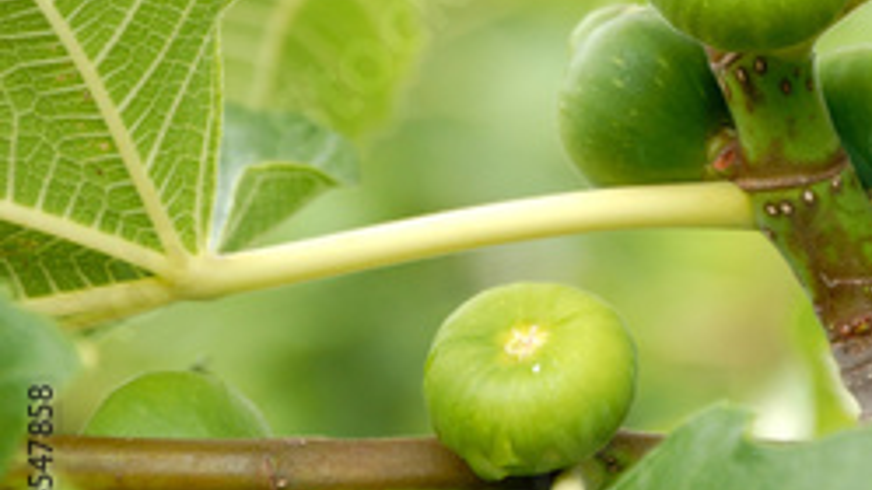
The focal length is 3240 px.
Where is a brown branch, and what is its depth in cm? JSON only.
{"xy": [295, 474], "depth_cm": 51.9}
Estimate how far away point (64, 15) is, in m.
0.541
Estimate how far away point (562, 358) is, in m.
0.525
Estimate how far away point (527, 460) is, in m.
0.519
